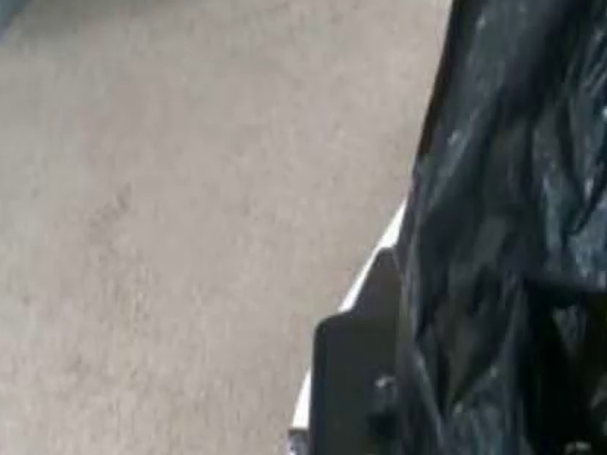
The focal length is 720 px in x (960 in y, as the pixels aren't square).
[INFO] the spot at <158, 342> z-depth: 47 centimetres
[INFO] the spot at <153, 402> camera depth: 45 centimetres
[INFO] farther of the spot at <6, 78> and the spot at <186, 430>: the spot at <6, 78>
[INFO] camera-to-spot at <373, 59> distance: 54 centimetres
[INFO] the spot at <321, 96> to the spot at <158, 342> dist: 18 centimetres
